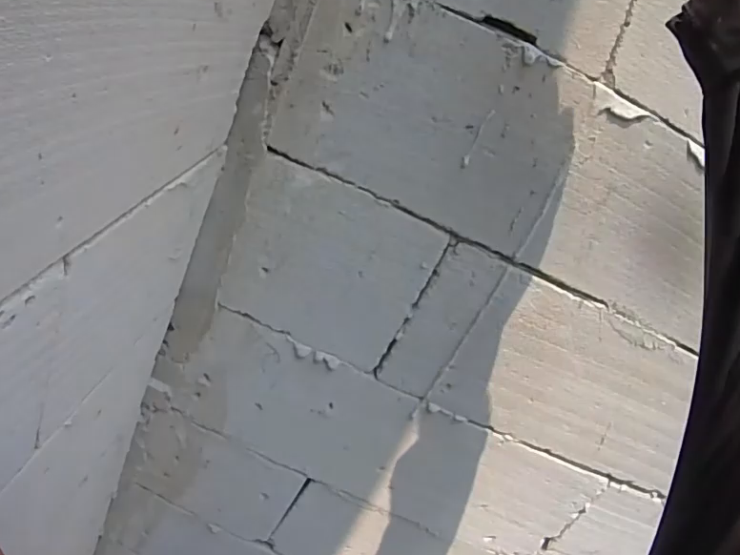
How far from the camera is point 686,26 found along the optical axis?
29.4cm

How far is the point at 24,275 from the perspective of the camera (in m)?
0.27

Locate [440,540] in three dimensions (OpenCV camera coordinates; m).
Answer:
(0.125, 0.395, 0.830)

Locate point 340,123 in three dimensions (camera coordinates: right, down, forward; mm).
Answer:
(-27, -153, 572)

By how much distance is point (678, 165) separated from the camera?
1.808 ft

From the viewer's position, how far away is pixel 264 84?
0.56 meters

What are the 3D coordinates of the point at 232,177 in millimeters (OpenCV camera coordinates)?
(-146, -106, 607)

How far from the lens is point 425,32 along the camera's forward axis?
1.706ft

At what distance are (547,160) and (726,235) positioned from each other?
285 mm

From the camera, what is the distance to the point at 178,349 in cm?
73.1

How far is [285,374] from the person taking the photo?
72.7cm

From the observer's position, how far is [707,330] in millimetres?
310

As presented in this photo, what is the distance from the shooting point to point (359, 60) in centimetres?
53.9
